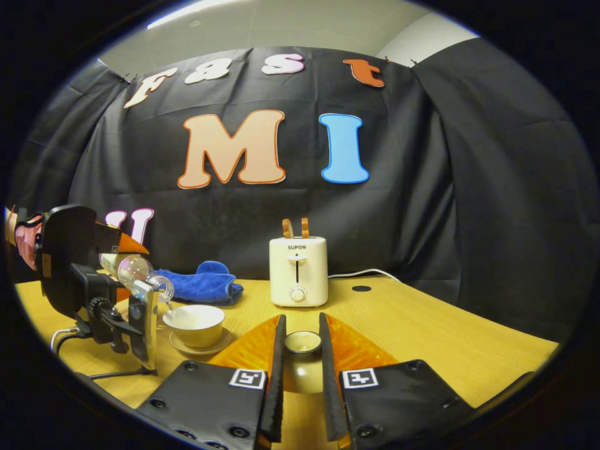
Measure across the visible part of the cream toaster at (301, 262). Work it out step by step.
Real size ≈ 12.6 cm
Endpoints: (268, 264), (327, 262)
Size in the image = √((327 - 268)² + (264 - 262)²) = 59 px
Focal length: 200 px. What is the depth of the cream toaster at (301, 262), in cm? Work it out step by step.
Depth = focal length · real size / size in the image = 200 · 12.6 / 59 = 42.7 cm
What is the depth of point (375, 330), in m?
0.279
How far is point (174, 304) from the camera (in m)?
0.367
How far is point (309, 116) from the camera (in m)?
0.630
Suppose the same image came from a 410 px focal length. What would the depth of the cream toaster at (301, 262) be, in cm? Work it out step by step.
Depth = focal length · real size / size in the image = 410 · 12.6 / 59 = 87.6 cm
